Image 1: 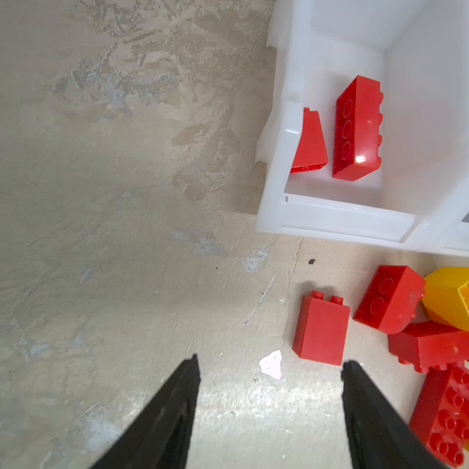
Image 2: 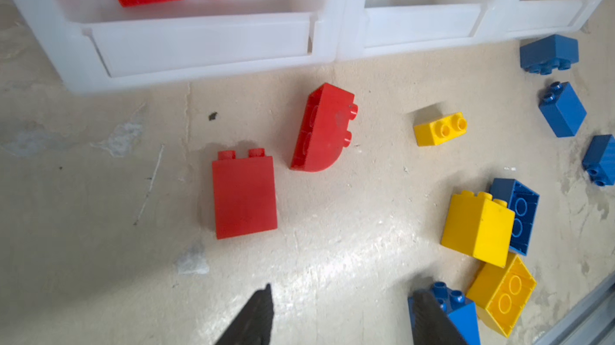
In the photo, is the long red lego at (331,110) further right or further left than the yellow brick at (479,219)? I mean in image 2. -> left
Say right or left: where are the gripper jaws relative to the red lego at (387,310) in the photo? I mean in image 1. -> left
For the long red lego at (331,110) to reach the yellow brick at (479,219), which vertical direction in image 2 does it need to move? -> down
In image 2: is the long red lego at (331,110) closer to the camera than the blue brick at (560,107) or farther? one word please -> closer
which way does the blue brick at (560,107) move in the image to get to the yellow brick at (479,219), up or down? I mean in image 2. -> down
